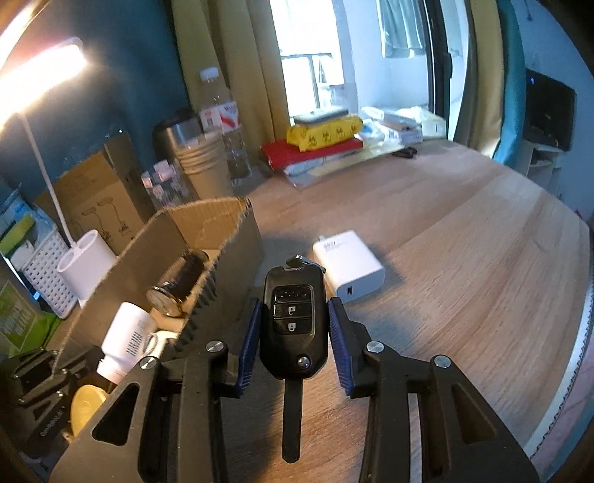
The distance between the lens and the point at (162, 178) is 27 centimeters.
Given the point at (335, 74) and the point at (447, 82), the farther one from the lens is the point at (335, 74).
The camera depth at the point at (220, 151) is 30 centimeters.
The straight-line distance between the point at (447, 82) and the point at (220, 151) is 101 centimeters.
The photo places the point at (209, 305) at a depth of 14 centimeters.
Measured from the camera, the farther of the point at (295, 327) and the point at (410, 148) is the point at (410, 148).
